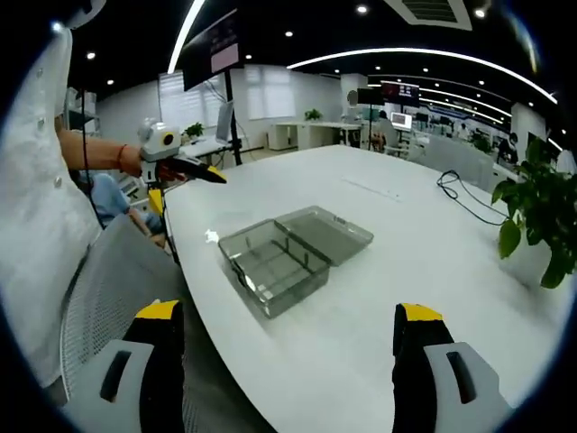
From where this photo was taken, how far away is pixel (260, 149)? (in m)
Roughly 5.105 m.
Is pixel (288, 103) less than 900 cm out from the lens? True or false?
True
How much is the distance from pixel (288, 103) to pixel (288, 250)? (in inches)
That's roughly 231.7 in.
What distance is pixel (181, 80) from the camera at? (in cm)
332.2 cm.
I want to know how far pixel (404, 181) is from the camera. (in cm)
Depth: 64.0 cm.
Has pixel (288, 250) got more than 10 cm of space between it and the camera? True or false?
True
